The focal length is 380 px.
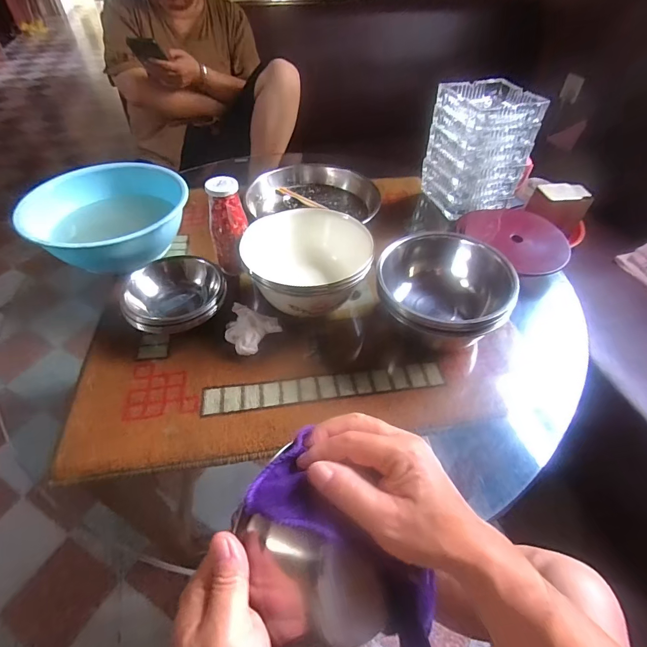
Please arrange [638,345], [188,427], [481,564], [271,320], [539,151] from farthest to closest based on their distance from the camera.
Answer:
1. [539,151]
2. [638,345]
3. [271,320]
4. [188,427]
5. [481,564]

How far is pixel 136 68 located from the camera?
3.532 feet

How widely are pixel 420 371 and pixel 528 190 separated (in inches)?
33.02

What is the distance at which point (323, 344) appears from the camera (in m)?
0.617

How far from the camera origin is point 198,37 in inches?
45.39

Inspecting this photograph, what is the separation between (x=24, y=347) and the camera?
1.370 m

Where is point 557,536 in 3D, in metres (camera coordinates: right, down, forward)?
(0.572, 0.520, 0.934)

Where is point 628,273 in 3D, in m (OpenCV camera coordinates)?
(0.847, -0.140, 1.062)

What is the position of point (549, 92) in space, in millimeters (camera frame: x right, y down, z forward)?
(1061, -1082, 1791)

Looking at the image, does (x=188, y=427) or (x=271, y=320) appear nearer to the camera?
(x=188, y=427)

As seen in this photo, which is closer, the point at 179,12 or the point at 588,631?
the point at 588,631

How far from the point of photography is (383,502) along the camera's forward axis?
26.1cm

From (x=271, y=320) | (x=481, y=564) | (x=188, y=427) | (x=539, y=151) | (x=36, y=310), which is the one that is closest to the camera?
(x=481, y=564)

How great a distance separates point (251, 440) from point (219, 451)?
41 mm

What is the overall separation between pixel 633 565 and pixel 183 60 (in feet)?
5.176

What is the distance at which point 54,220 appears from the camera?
0.667m

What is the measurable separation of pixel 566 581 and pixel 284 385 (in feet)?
1.533

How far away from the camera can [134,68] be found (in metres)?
1.077

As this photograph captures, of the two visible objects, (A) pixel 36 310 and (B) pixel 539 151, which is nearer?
(A) pixel 36 310

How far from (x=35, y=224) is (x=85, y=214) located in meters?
0.084

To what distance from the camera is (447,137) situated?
30.04 inches

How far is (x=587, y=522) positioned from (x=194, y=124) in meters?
1.463

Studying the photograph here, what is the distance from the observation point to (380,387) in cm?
54.1
